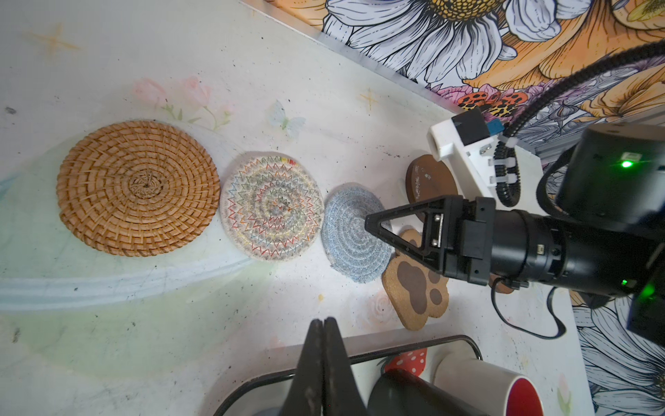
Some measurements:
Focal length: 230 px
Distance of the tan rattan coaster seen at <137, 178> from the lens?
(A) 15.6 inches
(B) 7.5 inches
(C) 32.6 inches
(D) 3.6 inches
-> (B) 7.5 inches
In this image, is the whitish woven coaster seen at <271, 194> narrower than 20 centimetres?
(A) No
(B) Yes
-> (B) Yes
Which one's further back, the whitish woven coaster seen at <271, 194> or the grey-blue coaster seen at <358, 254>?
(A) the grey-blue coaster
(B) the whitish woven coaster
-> (A) the grey-blue coaster
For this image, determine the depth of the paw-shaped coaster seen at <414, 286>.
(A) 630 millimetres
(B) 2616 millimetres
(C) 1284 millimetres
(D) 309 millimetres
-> (D) 309 millimetres
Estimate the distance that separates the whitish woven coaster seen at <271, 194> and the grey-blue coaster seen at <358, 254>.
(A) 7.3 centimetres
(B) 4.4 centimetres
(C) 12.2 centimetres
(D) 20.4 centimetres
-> (C) 12.2 centimetres
